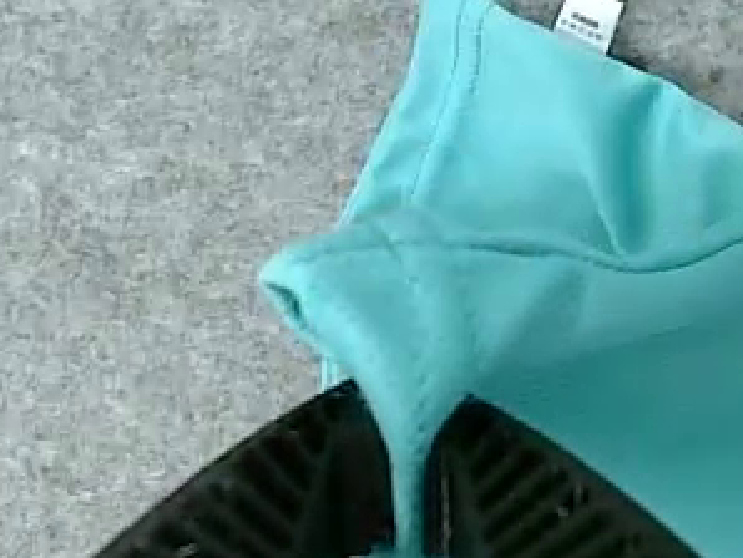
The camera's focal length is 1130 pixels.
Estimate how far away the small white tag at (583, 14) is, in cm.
30.1
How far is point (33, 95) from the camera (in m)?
0.348
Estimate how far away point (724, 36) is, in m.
0.301
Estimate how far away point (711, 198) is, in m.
0.265
